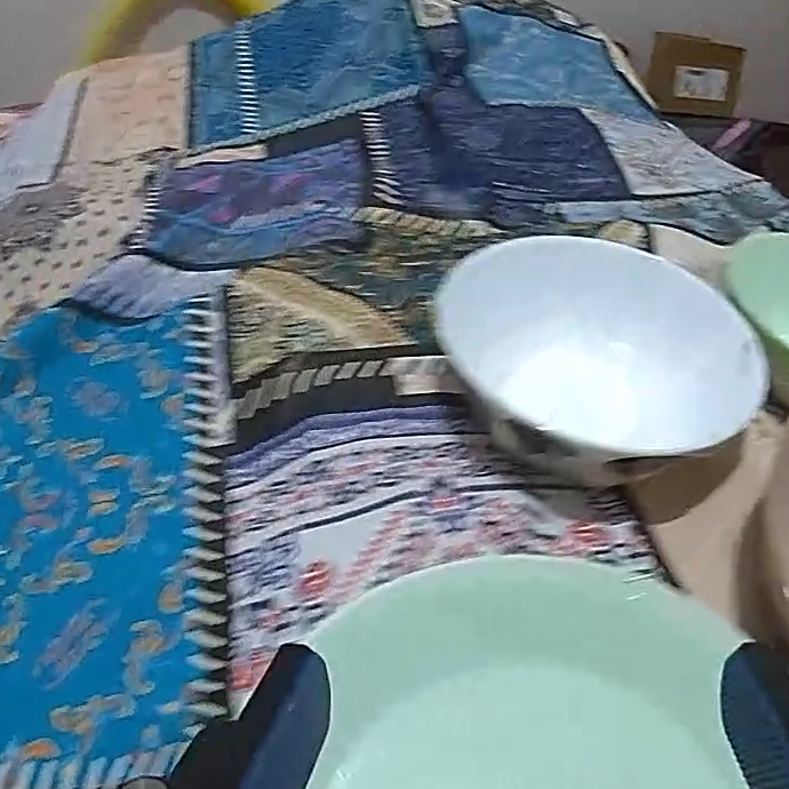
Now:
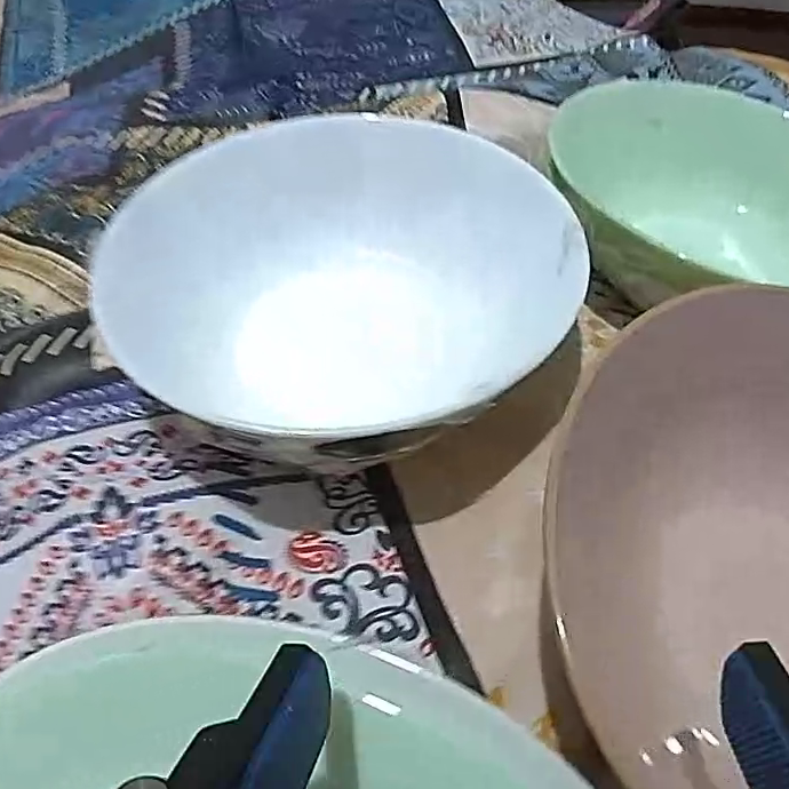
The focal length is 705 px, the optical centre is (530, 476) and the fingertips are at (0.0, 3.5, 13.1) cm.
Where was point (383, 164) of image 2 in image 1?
[617, 280]
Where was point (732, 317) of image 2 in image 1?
out of view
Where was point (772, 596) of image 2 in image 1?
out of view
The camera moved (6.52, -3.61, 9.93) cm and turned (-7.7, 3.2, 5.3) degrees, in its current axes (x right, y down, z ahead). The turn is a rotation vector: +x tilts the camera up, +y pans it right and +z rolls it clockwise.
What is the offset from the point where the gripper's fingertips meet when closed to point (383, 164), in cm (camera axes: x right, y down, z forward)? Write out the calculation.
In image 1: (617, 280)
Lens distortion: too large to triangulate
Estimated depth ≈ 22.9 cm
Right of the camera ≈ -5.2 cm
Down from the camera ≈ -11.1 cm
From the fingertips = (right, down, depth) − fingertips = (-5.2, -11.1, 22.9) − (0.0, 3.5, 13.1) = (-5.2, -14.6, 9.8) cm
Would closing now pinch that exact spot? no
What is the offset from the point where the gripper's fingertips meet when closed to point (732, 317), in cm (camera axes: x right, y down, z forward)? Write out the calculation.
In image 1: out of view, so can't triangulate
Estimated depth ≈ 17.5 cm
Right of the camera ≈ 5.3 cm
Down from the camera ≈ -4.1 cm
From the fingertips = (right, down, depth) − fingertips = (5.3, -4.1, 17.5) − (0.0, 3.5, 13.1) = (5.3, -7.6, 4.4) cm
Would closing now pinch that exact spot? no
